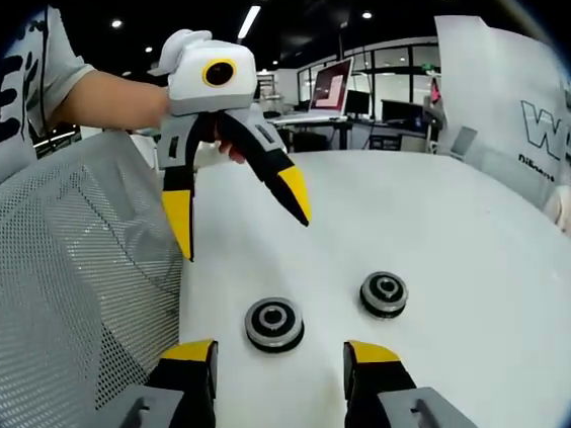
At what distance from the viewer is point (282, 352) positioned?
0.129m

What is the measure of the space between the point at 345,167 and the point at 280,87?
4.630m

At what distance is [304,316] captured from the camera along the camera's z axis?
15.6 centimetres

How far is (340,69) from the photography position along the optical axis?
64.7cm

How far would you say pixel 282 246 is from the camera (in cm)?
23.5

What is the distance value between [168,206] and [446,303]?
249mm

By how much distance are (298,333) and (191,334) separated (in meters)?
0.087

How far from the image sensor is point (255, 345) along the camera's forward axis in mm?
129

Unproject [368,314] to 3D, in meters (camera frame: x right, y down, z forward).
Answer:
(0.068, 0.080, 0.151)

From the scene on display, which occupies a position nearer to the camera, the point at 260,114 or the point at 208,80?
the point at 208,80

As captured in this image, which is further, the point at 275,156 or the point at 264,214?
the point at 264,214

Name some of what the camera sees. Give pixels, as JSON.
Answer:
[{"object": "wall panel", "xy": [543, 130]}]

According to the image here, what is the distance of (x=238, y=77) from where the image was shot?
151 mm

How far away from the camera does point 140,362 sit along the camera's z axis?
108 millimetres

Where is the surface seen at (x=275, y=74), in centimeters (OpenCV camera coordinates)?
(-19.9, -317.8, 411.9)

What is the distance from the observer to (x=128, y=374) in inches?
3.55

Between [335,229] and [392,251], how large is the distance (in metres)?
0.075

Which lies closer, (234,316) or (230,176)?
(234,316)
